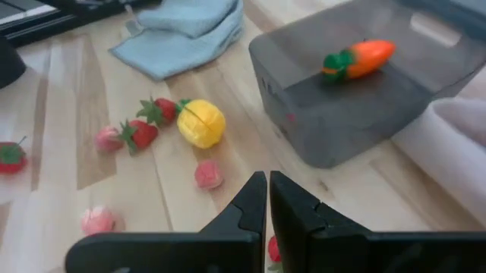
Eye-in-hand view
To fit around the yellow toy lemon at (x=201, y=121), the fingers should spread 5.1 cm.
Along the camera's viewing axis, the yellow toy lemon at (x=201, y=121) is 25.1 cm out.
